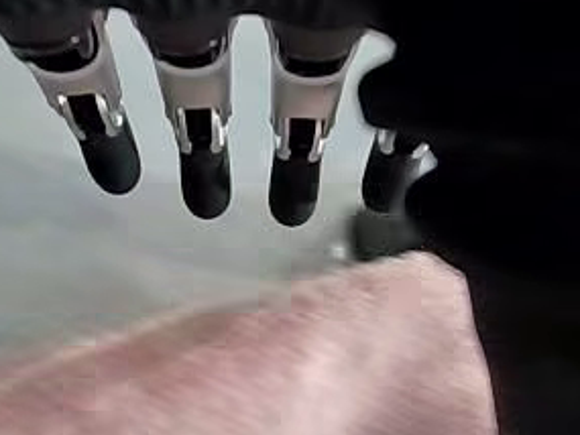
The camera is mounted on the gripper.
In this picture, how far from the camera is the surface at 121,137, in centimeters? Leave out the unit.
17
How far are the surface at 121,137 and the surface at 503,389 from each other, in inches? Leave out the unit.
5
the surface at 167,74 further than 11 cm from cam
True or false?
true
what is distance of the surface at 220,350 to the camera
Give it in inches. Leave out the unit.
9
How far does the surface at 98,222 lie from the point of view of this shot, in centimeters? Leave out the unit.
24
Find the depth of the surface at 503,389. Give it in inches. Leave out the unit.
3
